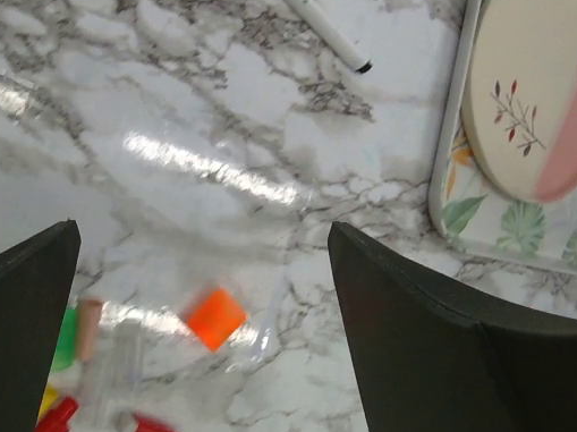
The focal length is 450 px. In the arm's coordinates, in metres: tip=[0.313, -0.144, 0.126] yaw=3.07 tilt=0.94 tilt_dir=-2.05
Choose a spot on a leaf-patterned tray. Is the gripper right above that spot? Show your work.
Leaf-patterned tray: pixel (485, 223)
Where the gripper would land: (118, 206)
Error right in the image ≈ 0.318 m
Error up in the image ≈ -0.031 m
Image right, in the arm's axes = (cos(yaw), sin(yaw)) = (cos(3.07), sin(3.07)) = (-0.997, 0.072)
Image up, in the arm's axes = (-sin(yaw), cos(yaw)) = (-0.072, -0.997)
Move = error right × image right + error up × image up = 0.318 × (-0.997, 0.072) + (-0.031) × (-0.072, -0.997) = (-0.315, 0.054) m
New position = tip + move = (0.313, -0.144) + (-0.315, 0.054) = (-0.002, -0.090) m
Length of the move = √((-0.315)² + 0.054²) = 0.320 m
Lined up (within 0.02 m)? 0.320 ≥ 0.02, so no
